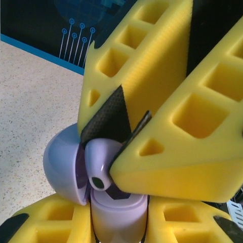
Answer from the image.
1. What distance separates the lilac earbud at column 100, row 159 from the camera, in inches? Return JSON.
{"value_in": 2.3}
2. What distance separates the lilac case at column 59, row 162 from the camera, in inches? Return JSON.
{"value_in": 2.4}
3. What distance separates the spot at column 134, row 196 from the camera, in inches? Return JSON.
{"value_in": 2.6}
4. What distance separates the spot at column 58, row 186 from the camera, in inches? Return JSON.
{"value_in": 2.4}
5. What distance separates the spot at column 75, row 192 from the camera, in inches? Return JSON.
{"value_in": 2.4}
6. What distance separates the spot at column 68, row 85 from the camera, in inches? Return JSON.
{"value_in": 22.5}
